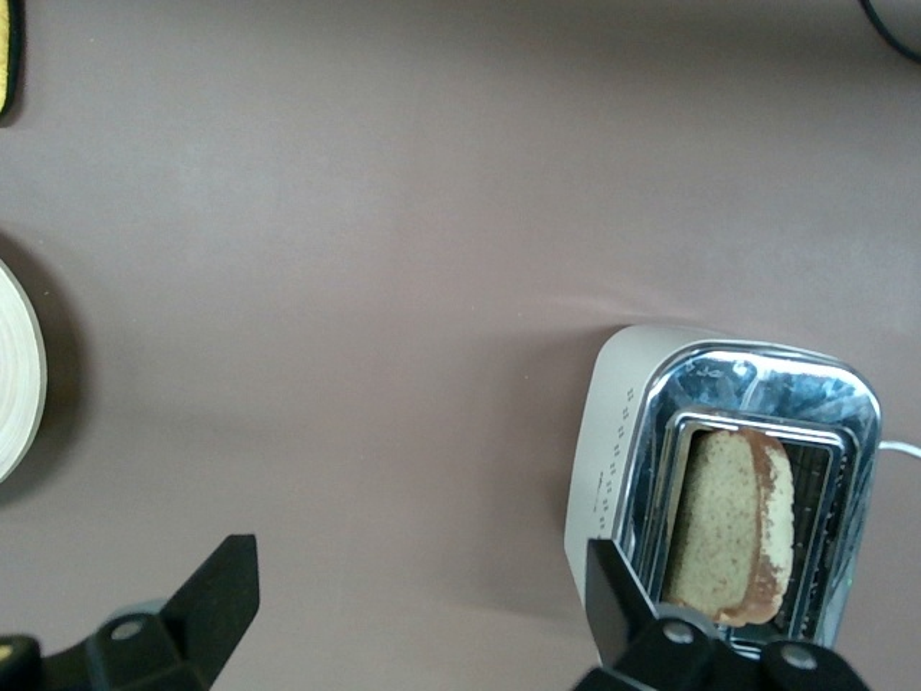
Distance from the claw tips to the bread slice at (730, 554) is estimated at 231 millimeters.
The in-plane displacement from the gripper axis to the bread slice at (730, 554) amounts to 164 millimeters right and 76 millimeters down.
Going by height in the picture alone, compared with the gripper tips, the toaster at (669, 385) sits higher.
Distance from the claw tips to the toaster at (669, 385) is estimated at 228 millimeters.
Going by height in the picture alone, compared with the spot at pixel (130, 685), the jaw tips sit higher.
